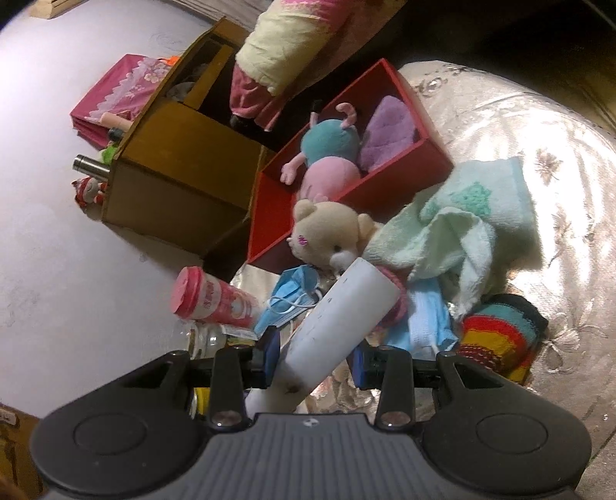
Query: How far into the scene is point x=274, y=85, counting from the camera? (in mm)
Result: 457 mm
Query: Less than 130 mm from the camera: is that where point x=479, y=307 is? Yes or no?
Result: no
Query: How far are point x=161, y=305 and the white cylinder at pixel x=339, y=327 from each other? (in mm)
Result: 1160 mm
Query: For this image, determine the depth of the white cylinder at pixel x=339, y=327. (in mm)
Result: 112 mm
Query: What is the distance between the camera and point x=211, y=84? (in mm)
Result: 979 mm
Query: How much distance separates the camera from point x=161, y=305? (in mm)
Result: 1075 mm
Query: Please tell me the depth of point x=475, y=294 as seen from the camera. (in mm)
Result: 170 mm
